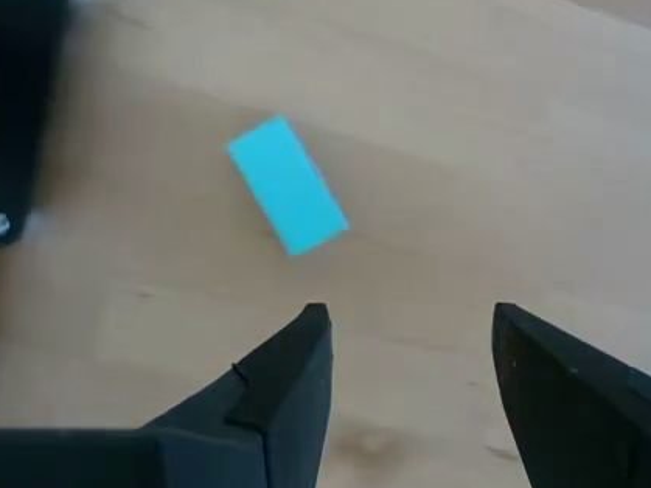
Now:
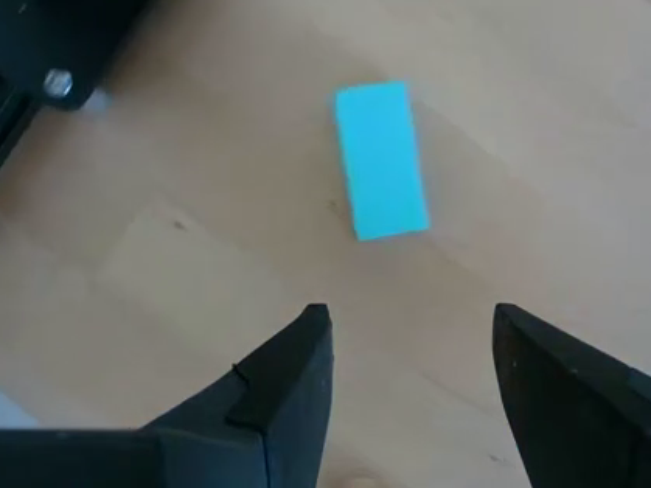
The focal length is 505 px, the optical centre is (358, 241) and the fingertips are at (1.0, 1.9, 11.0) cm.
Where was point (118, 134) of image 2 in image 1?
[62, 241]
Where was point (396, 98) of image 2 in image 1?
[282, 129]
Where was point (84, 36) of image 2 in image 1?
out of view
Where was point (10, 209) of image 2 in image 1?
out of view
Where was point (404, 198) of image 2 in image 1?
[319, 207]
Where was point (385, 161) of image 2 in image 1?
[288, 183]
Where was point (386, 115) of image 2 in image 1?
[278, 146]
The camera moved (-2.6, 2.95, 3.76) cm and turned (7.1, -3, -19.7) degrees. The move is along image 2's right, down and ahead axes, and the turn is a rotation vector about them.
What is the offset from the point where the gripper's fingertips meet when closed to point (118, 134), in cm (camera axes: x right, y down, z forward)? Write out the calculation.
Match in image 1: (62, 241)
Lens distortion: small
Without the rotation = (62, 241) rotated by (-7.1, 3, 19.7) degrees = (103, 209)
Disparity in y = 209 - 134 = 75 px
Pixels from centre = 209 - 241 = -32 px
Depth = (focal length * move down - pixels from centre * move ahead) / disparity = (505 * 2.95 - (-32) * 3.76) / 75 = (1489.75 - (-120.32)) / 75 = 1610.07 / 75 = 21.5 cm
Right of the camera = (x - centre x) * depth / focal length = (118 - 358) * 21.5 / 505 = -10.2 cm
Down from the camera = (y - centre y) * depth / focal length = (134 - 241) * 21.5 / 505 = -4.6 cm
Offset = (right, down, depth) - fingertips = (-10.2, -4.6, 21.5) - (1.0, 1.9, 11.0) = (-11.2, -6.5, 10.5) cm
Between the fingers? no
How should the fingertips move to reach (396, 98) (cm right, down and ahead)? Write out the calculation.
Match in image 1: (282, 129)
Lens distortion: small
Without the rotation = (282, 129) rotated by (-7.1, 3, 19.7) degrees = (340, 178)
Disparity in y = 178 - 98 = 80 px
Pixels from centre = 178 - 241 = -63 px
Depth = (focal length * move down - pixels from centre * move ahead) / disparity = (505 * 2.95 - (-63) * 3.76) / 80 = (1489.75 - (-236.88)) / 80 = 1726.63 / 80 = 21.6 cm
Right of the camera = (x - centre x) * depth / focal length = (396 - 358) * 21.6 / 505 = 1.6 cm
Down from the camera = (y - centre y) * depth / focal length = (98 - 241) * 21.6 / 505 = -6.1 cm
Offset = (right, down, depth) - fingertips = (1.6, -6.1, 21.6) - (1.0, 1.9, 11.0) = (0.6, -8.0, 10.6) cm
Between the fingers? no
